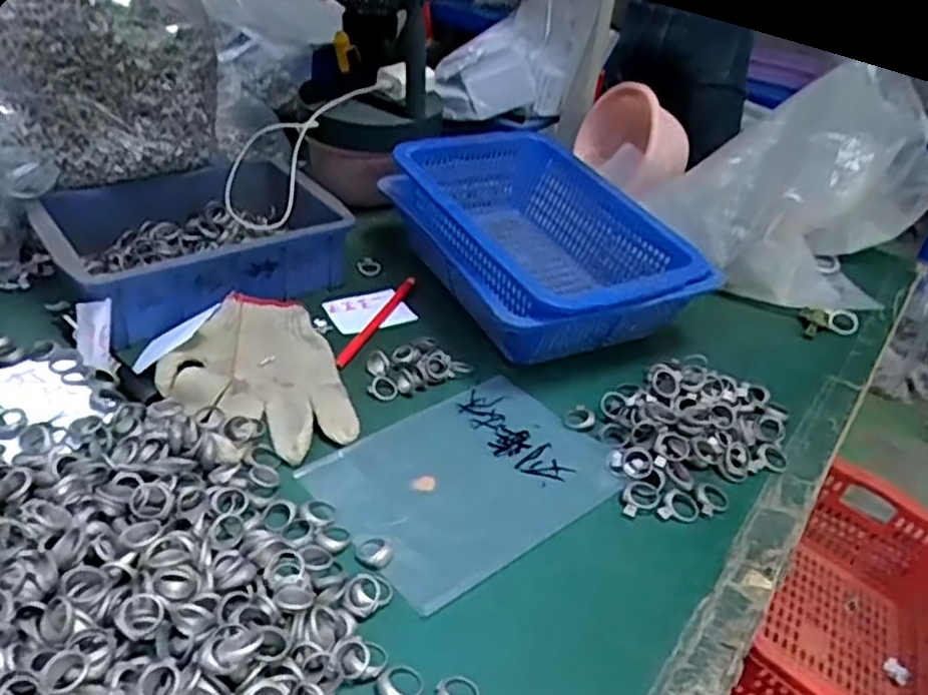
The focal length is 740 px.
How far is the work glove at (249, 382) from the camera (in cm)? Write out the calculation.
Edge pixels: (181, 345), (357, 438)
Real size: about 15.3 cm
Size in pixels = sqrt((357 - 181)^2 + (438 - 345)^2) = 199 px
Distance = focal length * real size / size in pixels = 740 * 15.3 / 199 = 56.9 cm
